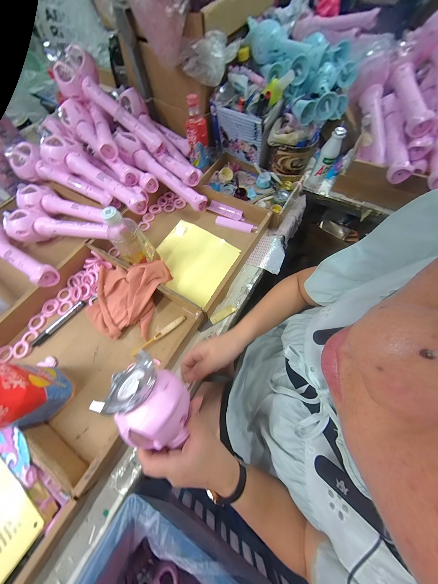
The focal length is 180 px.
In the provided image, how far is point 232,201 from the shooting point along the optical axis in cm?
55.0

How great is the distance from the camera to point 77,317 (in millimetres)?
440

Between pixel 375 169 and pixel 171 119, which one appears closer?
pixel 375 169

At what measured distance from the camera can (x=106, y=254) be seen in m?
0.473

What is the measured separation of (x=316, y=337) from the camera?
237 mm

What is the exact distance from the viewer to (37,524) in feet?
0.877

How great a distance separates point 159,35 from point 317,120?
1.378 feet

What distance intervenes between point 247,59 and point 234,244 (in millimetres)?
522

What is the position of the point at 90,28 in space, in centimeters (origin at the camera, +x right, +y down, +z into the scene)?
(-61.7, -126.4, 88.3)

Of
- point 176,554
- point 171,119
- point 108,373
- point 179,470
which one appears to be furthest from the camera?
point 171,119

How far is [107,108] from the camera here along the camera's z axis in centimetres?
54.6

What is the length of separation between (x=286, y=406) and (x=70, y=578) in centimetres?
41.3

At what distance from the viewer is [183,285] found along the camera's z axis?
47.2 centimetres

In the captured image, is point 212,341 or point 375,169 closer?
point 212,341

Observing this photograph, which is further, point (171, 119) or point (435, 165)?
point (171, 119)

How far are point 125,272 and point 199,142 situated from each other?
44.0cm

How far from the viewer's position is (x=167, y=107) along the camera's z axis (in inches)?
23.53

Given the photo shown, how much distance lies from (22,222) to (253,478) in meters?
0.760

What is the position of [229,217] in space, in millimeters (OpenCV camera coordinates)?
(31, -230, 567)

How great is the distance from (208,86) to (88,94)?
0.347 metres

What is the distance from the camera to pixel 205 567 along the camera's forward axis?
26.3 cm

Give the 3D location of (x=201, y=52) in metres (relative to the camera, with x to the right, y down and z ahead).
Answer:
(-0.041, -0.567, 0.437)

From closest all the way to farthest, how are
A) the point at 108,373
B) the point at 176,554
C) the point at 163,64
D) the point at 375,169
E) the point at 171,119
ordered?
the point at 176,554 < the point at 108,373 < the point at 163,64 < the point at 375,169 < the point at 171,119
